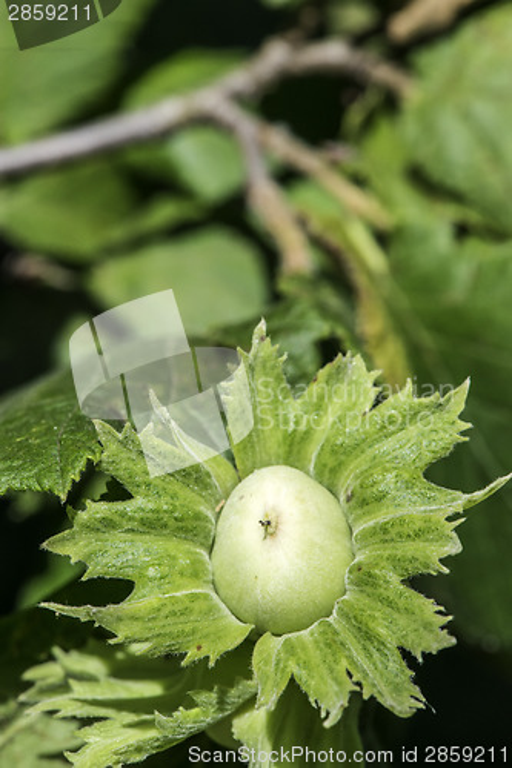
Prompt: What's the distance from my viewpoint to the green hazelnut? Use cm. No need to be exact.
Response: 14

